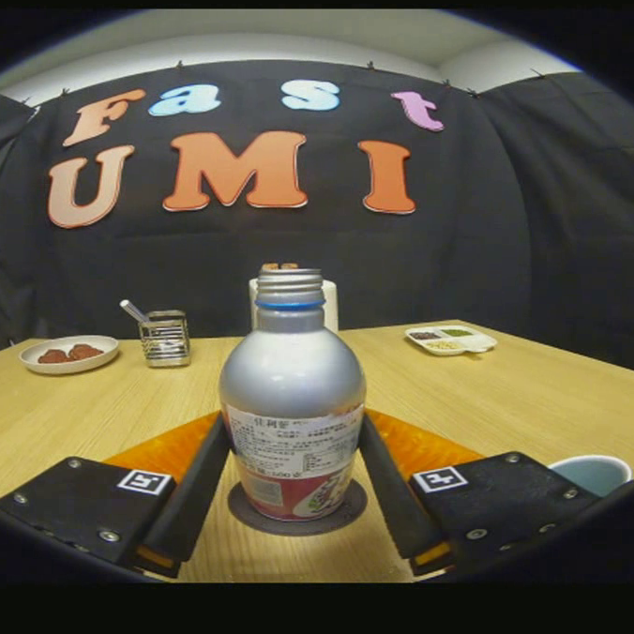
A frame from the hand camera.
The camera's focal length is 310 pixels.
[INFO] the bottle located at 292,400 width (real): 0.056 m
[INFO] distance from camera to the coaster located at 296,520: 0.125 m
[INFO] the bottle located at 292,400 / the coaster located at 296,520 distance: 0.094 m
